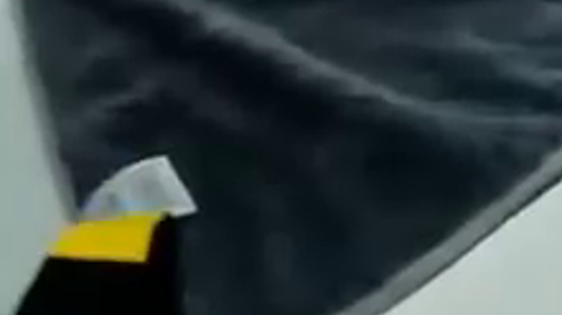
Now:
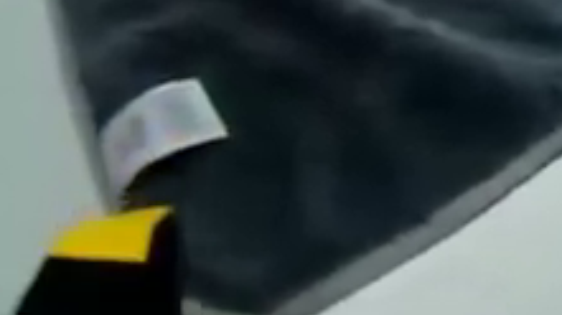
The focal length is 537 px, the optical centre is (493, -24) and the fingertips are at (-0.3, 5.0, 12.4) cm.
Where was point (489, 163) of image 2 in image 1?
[443, 228]
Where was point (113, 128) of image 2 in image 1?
[93, 202]
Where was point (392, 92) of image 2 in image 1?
[350, 160]
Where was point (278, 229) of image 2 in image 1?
[249, 295]
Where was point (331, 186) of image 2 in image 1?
[297, 253]
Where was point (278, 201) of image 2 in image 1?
[248, 269]
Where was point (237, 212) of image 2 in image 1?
[210, 279]
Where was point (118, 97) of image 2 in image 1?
[95, 174]
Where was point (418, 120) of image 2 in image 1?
[376, 186]
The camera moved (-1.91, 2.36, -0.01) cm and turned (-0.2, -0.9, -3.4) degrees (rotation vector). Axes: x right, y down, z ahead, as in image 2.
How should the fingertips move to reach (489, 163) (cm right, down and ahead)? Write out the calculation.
In image 1: (443, 228)
Lens distortion: too large to triangulate
Depth ~ 18.0 cm
Right of the camera ~ -0.1 cm
Down from the camera ~ 6.6 cm
Offset = (right, down, depth) - fingertips = (-0.1, 6.6, 18.0) - (-0.3, 5.0, 12.4) = (0.2, 1.6, 5.6) cm
Between the fingers? no
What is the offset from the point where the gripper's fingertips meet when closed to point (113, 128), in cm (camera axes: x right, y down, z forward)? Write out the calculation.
In image 1: (93, 202)
Lens distortion: too large to triangulate
Depth ~ 16.0 cm
Right of the camera ~ -14.5 cm
Down from the camera ~ 5.8 cm
Offset = (right, down, depth) - fingertips = (-14.5, 5.8, 16.0) - (-0.3, 5.0, 12.4) = (-14.2, 0.8, 3.6) cm
Between the fingers? no
